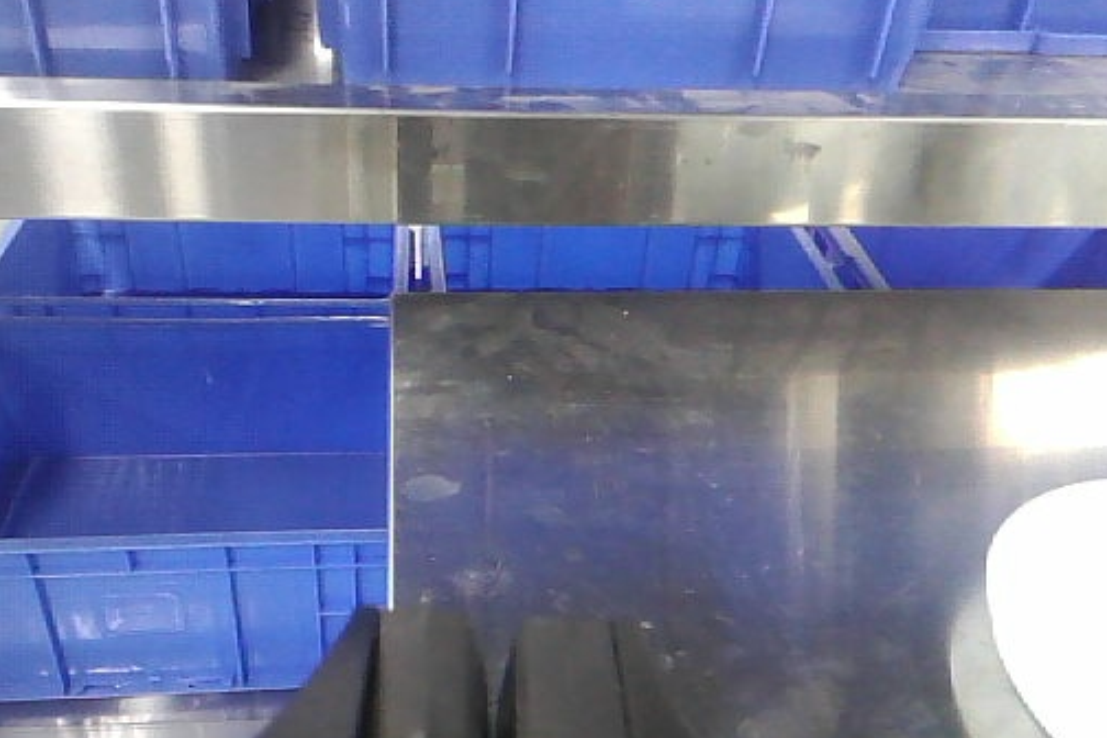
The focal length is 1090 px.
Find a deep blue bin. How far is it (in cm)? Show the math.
Pixel: (407, 27)
Opposite edges: (323, 30), (921, 30)
Size in pixels = 921 - 323 = 598 px
Real size ≈ 30.7 cm
Distance from the camera = focal length * real size / size in pixels = 1090 * 30.7 / 598 = 56.0 cm
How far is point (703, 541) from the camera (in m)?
0.439
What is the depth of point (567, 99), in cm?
54.7
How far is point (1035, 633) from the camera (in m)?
0.381
